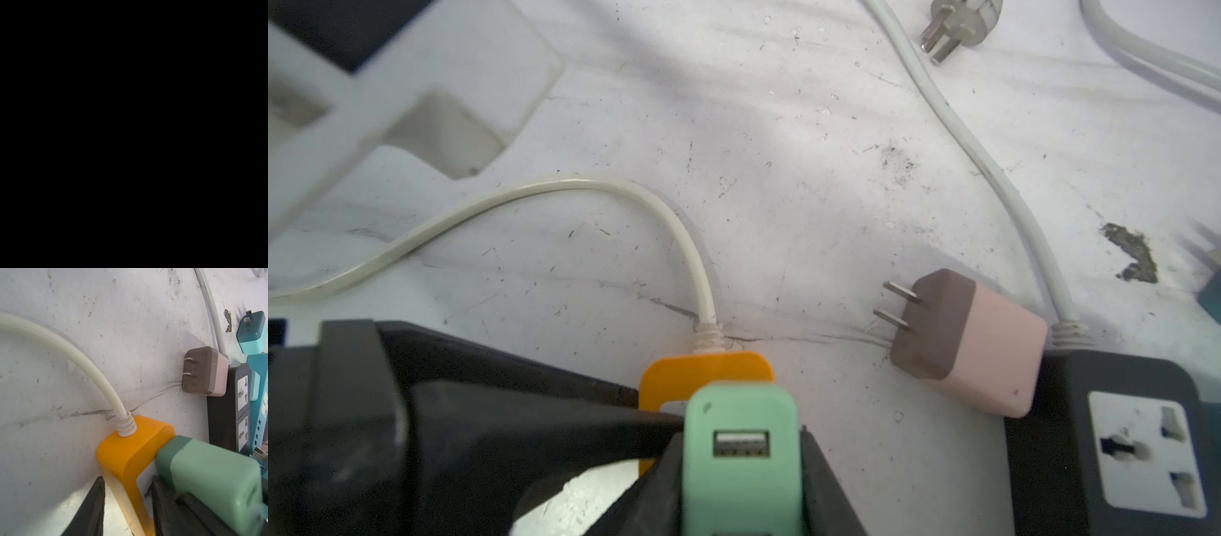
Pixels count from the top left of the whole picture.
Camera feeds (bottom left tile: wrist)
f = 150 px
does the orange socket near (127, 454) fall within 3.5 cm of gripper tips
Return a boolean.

True

